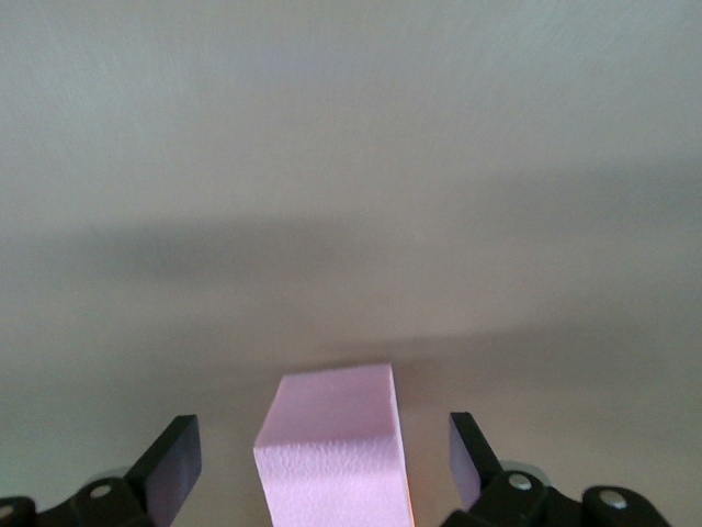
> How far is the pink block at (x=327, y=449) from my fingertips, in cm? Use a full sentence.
The gap between the jaw tips and the pink block at (x=327, y=449) is about 1.3 cm.
